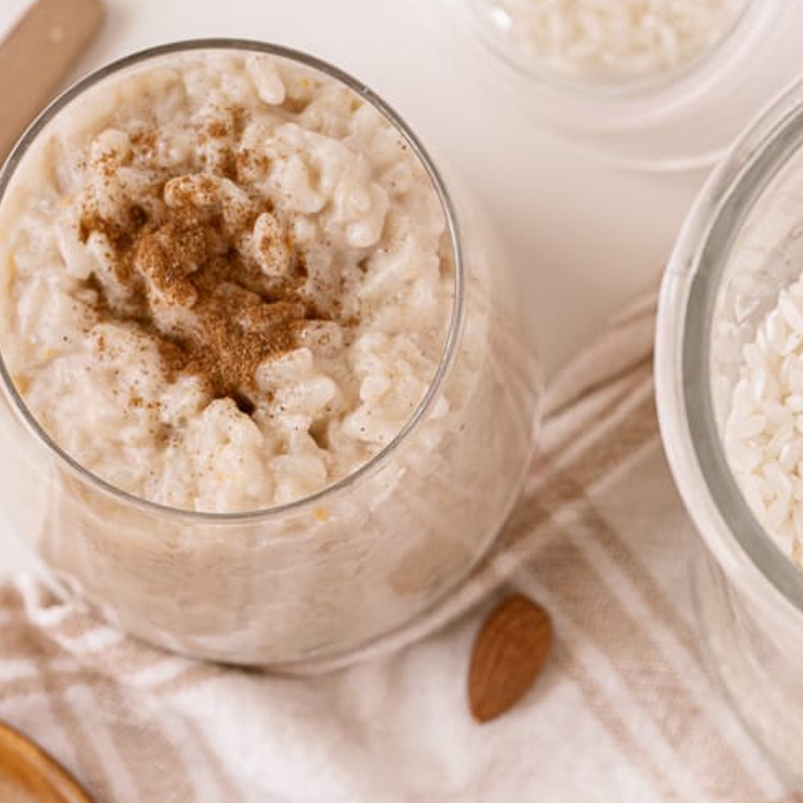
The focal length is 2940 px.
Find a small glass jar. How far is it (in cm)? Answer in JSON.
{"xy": [321, 533], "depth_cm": 44.5}
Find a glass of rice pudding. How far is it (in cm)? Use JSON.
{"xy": [247, 358], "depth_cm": 44.1}
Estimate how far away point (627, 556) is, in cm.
50.6
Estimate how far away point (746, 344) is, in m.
0.463
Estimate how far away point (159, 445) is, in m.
0.446
